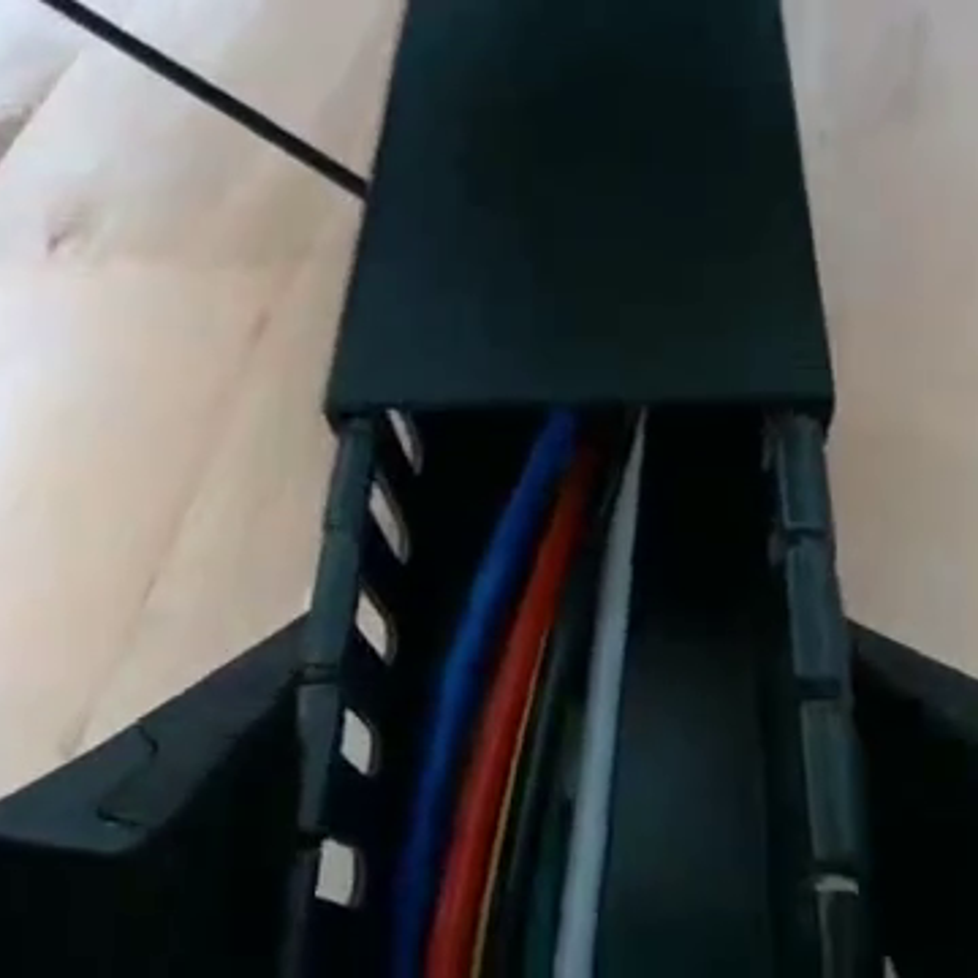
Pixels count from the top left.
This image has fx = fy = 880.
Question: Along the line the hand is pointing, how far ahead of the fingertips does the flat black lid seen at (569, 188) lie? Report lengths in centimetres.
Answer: 1.4 cm

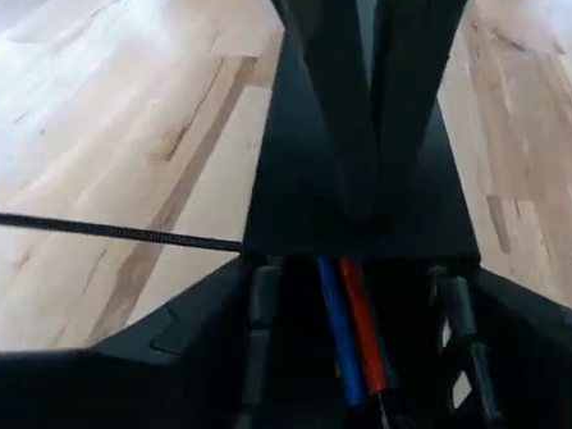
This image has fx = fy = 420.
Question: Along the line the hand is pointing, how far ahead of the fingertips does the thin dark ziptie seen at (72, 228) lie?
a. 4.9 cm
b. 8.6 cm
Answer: a. 4.9 cm

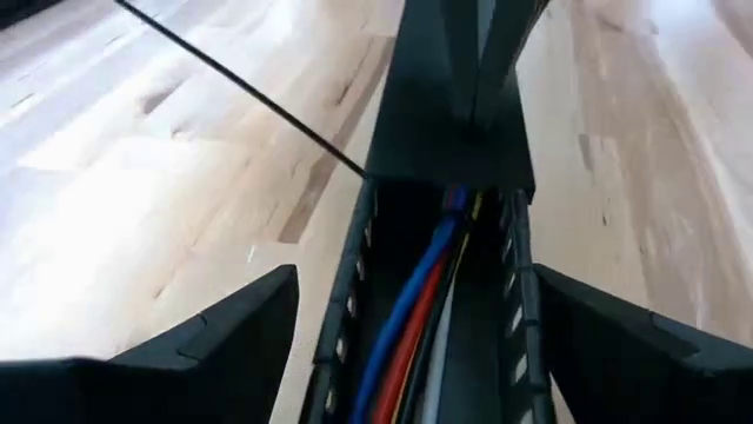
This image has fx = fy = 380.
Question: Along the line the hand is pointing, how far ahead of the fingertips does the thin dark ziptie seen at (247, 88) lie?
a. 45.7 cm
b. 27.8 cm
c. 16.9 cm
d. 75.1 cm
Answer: c. 16.9 cm

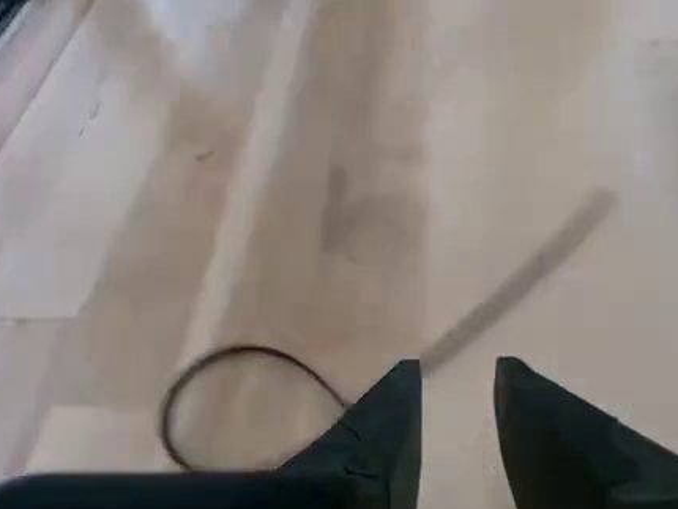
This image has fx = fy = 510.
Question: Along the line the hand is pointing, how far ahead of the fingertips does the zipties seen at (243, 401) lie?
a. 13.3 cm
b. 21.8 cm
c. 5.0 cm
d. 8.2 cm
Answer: c. 5.0 cm

